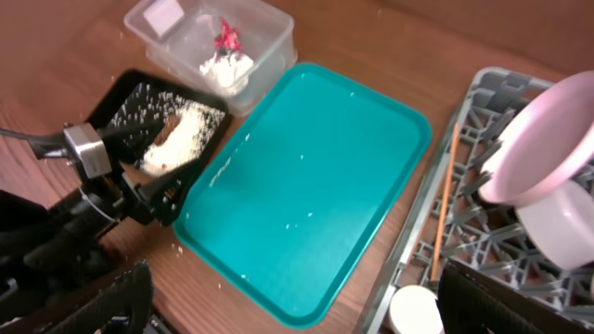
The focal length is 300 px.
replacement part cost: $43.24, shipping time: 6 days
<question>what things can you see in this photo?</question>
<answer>there's a teal tray, a dish rack holding a pink dish and white items, a clear plastic bin, a black container with something pale in it, and some black gripper parts, all on or over a brown wooden surface.</answer>
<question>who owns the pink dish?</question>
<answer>i can't tell who owns it from a photo.</answer>
<question>which of the cup near (x=415, y=311) and the spot at (x=479, y=170) does the camera see from farther away</question>
<answer>the spot at (x=479, y=170)</answer>
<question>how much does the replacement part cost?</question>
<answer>the replacement part costs $43.24.</answer>
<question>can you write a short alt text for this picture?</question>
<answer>overhead view of a robot workspace with an empty teal tray in the middle of a wooden table and a dish rack beside it.</answer>
